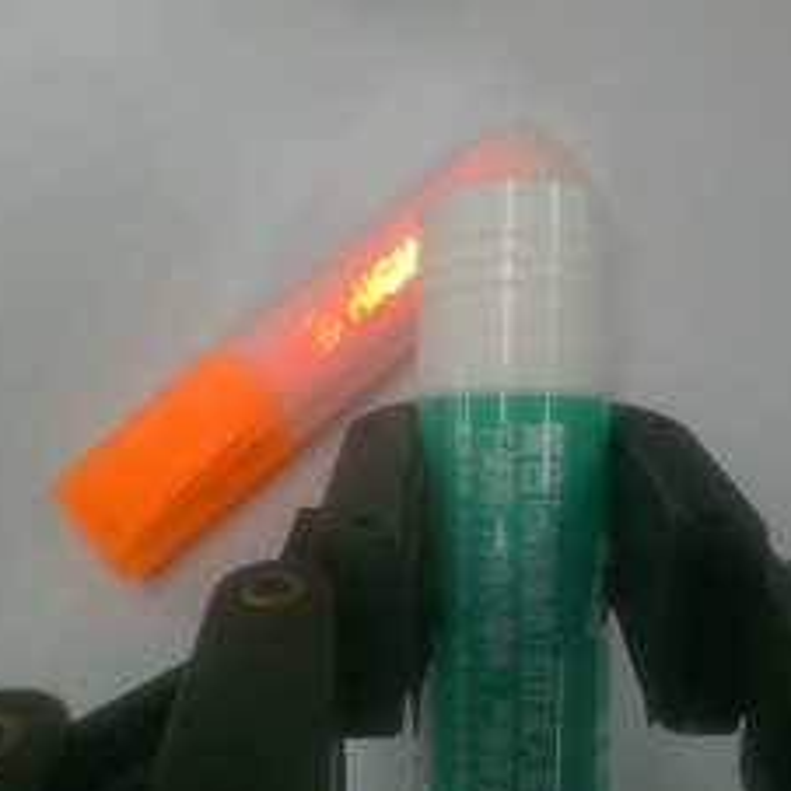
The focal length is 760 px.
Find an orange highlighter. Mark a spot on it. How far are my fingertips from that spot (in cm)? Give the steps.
Where the fingertips would meet: pixel (502, 470), depth ≈ 11.4 cm
Orange highlighter: pixel (173, 467), depth ≈ 13.7 cm
Ahead = object depth − fingertip depth = 13.7 − 11.4 = 2.3 cm
Right of the fingertips ≈ -5.8 cm
Down from the fingertips ≈ 0.1 cm
Distance = √(ahead² + right² + down²) = √(2.3² + (-5.8)² + 0.1²) = 6.2 cm
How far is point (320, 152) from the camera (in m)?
0.172
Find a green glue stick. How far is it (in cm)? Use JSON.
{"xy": [516, 278], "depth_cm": 9.0}
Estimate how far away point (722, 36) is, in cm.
18.3
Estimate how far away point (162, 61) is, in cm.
17.7
